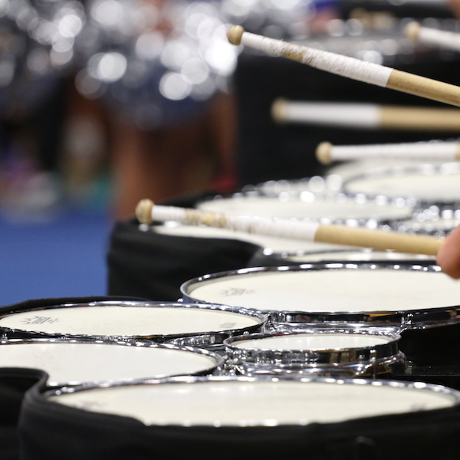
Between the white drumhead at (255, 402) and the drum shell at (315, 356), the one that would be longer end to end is the white drumhead.
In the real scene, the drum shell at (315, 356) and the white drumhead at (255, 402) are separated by 0.11m, point to point.
